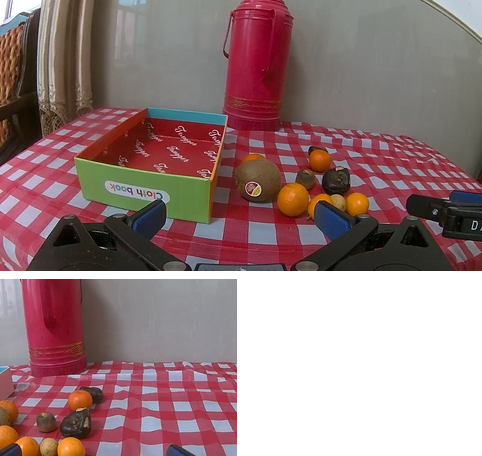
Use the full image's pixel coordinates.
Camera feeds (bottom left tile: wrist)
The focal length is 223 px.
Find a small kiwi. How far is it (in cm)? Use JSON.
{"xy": [46, 421], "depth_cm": 31.3}
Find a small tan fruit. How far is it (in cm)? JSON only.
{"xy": [49, 448], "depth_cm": 25.2}
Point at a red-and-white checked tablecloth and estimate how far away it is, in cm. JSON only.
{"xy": [205, 418], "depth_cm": 31.7}
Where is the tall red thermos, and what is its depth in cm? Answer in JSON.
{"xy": [55, 308], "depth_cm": 46.1}
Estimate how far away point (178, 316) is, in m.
0.56
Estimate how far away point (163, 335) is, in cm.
58.8
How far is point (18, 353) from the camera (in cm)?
69.6
